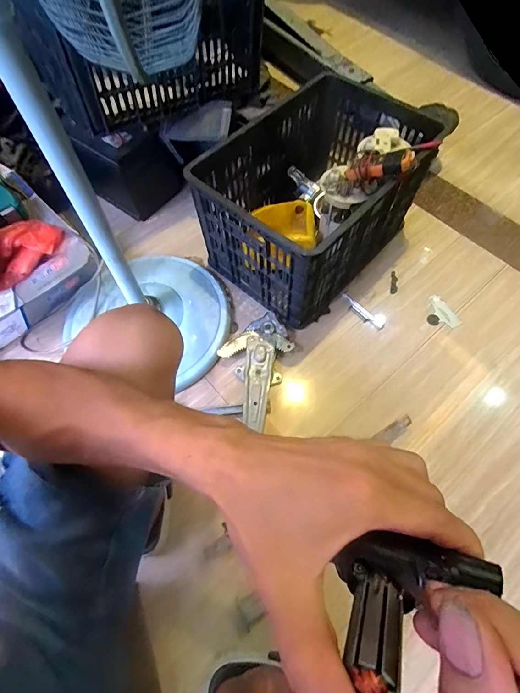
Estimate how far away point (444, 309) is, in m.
0.86
